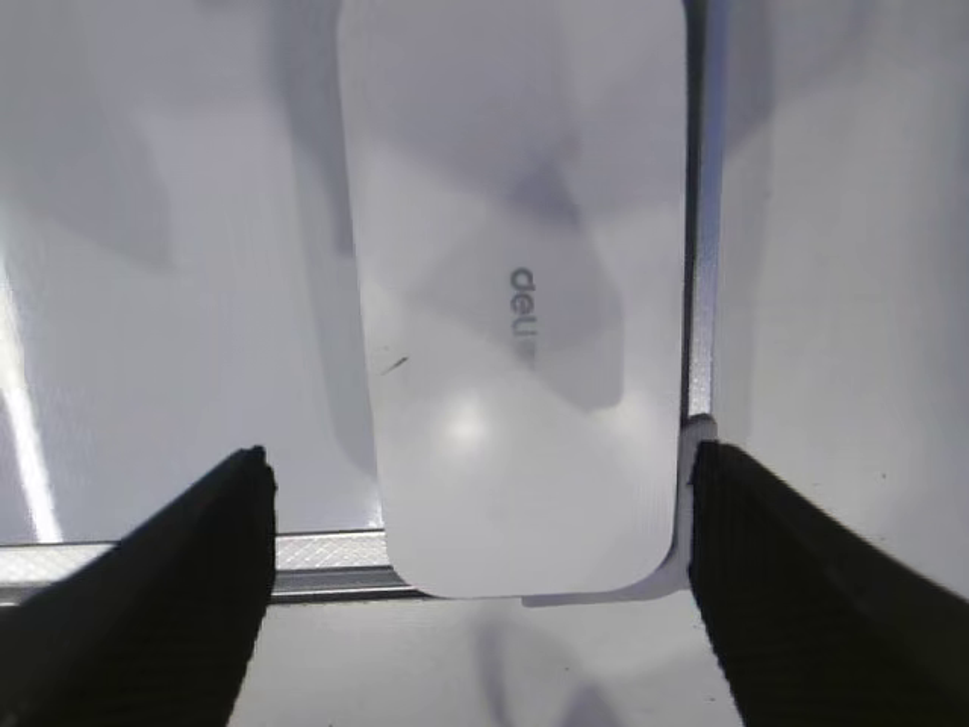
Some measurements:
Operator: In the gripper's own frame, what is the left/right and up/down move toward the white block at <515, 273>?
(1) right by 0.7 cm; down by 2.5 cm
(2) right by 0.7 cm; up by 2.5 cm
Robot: 2
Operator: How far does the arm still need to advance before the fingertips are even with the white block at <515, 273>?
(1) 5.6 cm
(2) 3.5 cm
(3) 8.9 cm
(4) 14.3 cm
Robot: 2
